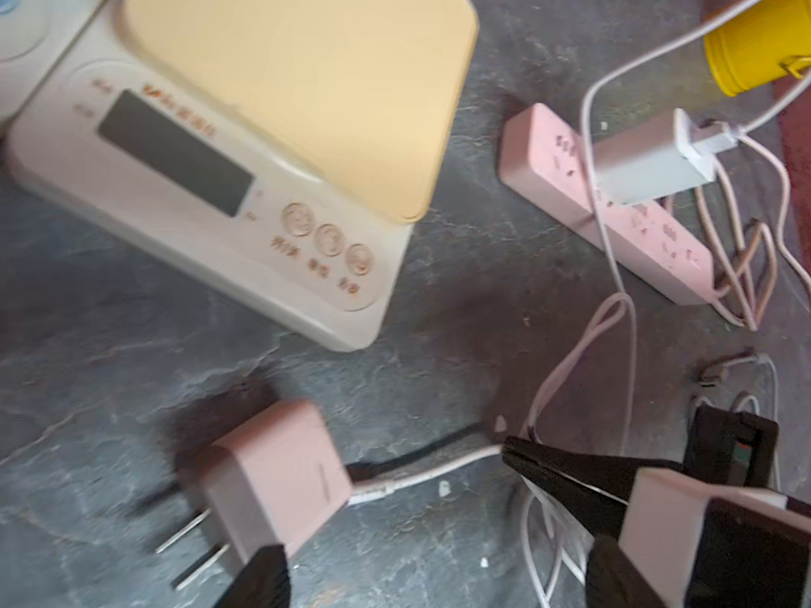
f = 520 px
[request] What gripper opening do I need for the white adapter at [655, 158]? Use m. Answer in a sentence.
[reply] Side to side, the width of the white adapter at [655, 158] is about 0.045 m.
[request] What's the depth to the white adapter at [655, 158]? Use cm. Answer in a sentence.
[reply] Along the camera's viewing axis, the white adapter at [655, 158] is 29.1 cm out.
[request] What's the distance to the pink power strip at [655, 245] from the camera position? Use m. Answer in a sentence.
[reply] The pink power strip at [655, 245] has a depth from the camera of 0.366 m.
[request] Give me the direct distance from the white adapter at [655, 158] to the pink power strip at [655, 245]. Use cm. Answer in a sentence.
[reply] The 3D distance between the white adapter at [655, 158] and the pink power strip at [655, 245] comes to 9.1 cm.
